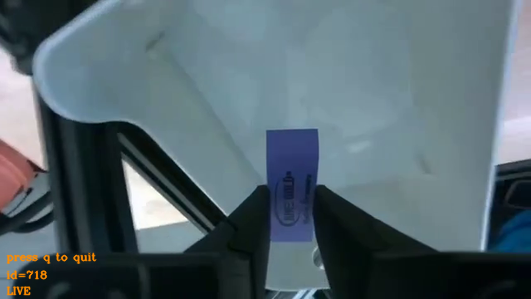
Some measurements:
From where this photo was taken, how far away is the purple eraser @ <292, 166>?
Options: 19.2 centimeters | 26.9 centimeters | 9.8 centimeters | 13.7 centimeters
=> 9.8 centimeters
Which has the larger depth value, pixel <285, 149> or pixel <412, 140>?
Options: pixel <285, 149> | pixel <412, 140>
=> pixel <412, 140>
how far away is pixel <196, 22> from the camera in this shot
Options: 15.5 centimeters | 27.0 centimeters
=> 15.5 centimeters
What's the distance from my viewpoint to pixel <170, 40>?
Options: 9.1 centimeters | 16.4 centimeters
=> 16.4 centimeters
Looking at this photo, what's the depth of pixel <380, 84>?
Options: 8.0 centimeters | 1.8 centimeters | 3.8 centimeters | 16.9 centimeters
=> 16.9 centimeters
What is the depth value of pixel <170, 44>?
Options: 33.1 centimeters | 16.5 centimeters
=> 16.5 centimeters
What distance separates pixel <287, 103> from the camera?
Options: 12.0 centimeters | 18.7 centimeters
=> 18.7 centimeters
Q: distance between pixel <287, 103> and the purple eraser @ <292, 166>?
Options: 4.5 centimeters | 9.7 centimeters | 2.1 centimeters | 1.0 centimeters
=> 9.7 centimeters
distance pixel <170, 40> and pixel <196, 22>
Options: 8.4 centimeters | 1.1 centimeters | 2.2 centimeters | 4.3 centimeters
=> 2.2 centimeters
